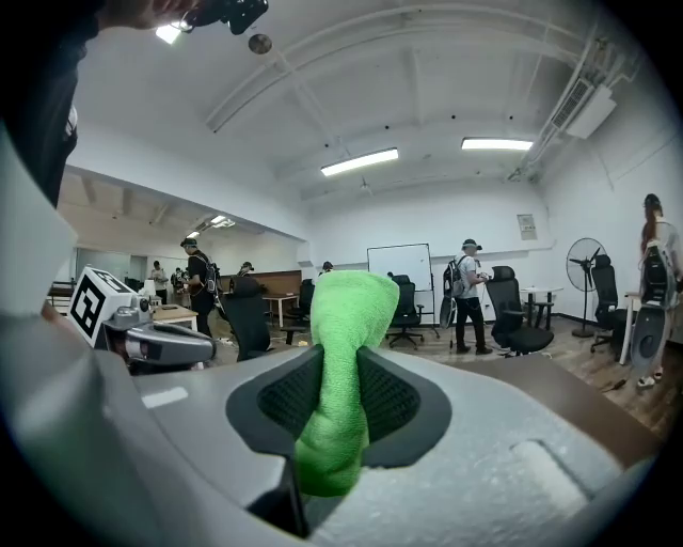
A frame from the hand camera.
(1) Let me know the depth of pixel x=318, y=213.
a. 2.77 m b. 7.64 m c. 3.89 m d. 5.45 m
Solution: c. 3.89 m
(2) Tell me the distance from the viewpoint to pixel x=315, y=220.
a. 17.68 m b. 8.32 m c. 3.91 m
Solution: c. 3.91 m
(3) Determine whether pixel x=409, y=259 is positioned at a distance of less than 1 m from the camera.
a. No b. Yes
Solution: a. No
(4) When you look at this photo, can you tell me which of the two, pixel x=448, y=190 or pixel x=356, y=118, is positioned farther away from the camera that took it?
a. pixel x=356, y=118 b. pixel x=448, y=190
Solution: b. pixel x=448, y=190
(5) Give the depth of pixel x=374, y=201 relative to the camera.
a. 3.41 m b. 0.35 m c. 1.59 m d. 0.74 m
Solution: a. 3.41 m
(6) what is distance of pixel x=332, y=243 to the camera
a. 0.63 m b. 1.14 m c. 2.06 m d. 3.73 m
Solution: d. 3.73 m
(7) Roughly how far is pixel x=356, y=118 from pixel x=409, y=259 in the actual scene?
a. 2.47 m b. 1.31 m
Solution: a. 2.47 m
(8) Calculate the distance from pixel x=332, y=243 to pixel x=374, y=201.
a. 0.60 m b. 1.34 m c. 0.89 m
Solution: b. 1.34 m
